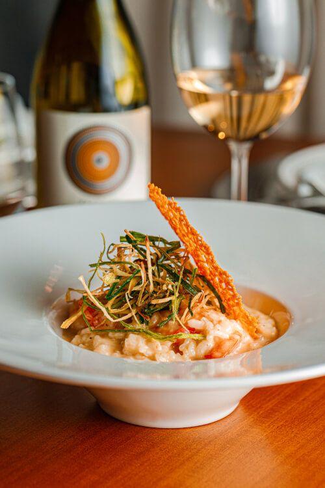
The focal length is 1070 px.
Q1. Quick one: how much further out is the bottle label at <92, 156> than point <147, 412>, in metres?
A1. 0.273 m

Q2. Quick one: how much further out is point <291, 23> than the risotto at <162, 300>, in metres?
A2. 0.176 m

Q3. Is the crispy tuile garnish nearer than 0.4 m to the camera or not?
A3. no

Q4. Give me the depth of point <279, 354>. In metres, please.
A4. 0.509 m

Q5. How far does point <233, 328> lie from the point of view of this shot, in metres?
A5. 0.556 m

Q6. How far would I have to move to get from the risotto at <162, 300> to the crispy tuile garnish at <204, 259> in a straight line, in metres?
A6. 0.031 m

